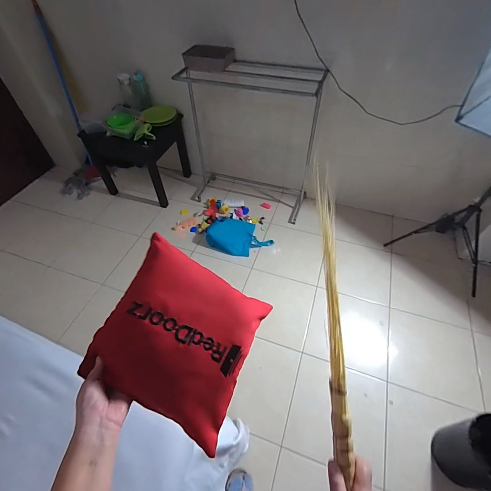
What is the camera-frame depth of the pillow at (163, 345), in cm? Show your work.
Edges: (98, 329), (227, 411)
Physical size parallel to the image plane ≈ 25.2 cm
Size in pixels = √((227 - 98)² + (411 - 329)²) = 153 px
Focal length ≈ 280 px
Distance = focal length × physical size / size in pixels = 280 × 25.2 / 153 = 46.1 cm
